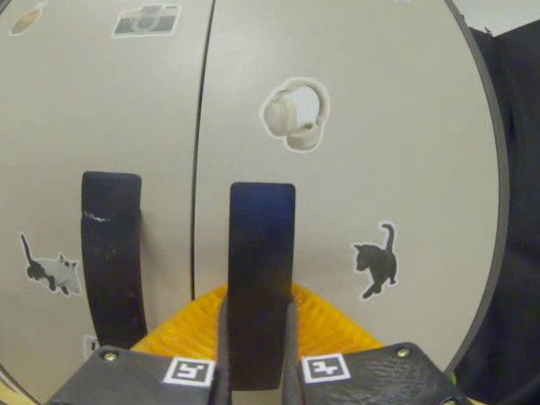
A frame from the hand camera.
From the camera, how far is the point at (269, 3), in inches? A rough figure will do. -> about 6in
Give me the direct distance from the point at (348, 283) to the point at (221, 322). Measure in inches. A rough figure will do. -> about 4in
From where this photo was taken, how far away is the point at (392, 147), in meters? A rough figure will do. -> about 0.17m
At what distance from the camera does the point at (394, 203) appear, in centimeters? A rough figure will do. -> about 17cm
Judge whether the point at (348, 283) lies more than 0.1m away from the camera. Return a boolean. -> true
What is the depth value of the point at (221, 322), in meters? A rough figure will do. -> about 0.11m
